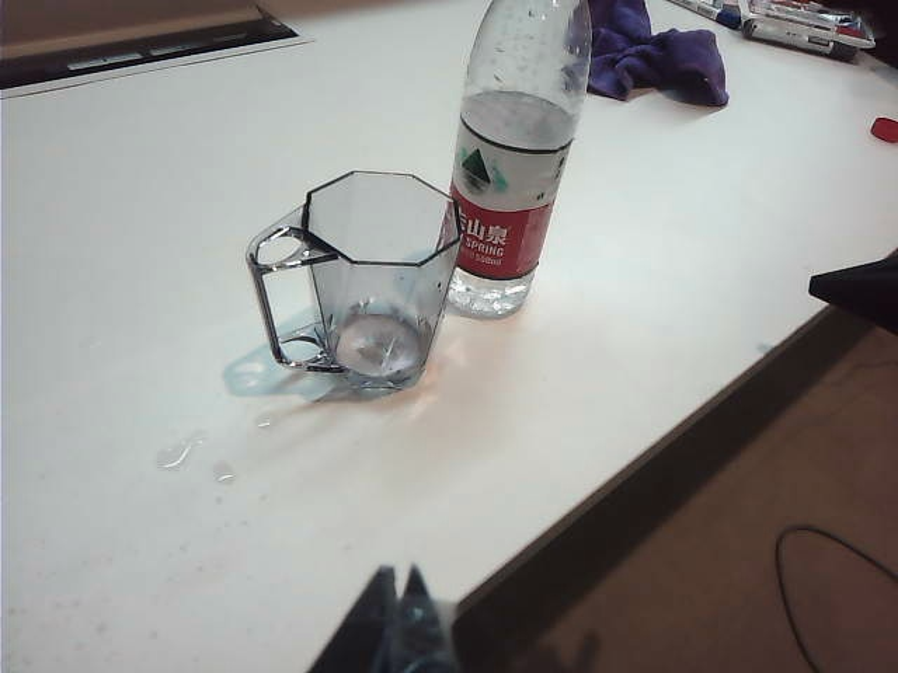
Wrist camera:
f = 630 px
Question: If you use the mug as a reference, is the bottle on the left or the right in the photo?
Answer: Right

Question: To get to the purple cloth at pixel column 632, row 56, must the mug move right or left in the picture?
Answer: Right

Question: would the mug travel farther from the camera or closer to it on its way to the purple cloth at pixel column 632, row 56?
Answer: Farther

Question: Can you tell whether the purple cloth at pixel column 632, row 56 is farther from the camera or closer to it than the bottle?
Answer: Farther

Question: Is the 2.9 inches opening of the gripper too small for the mug? (Y/N)
Answer: Y

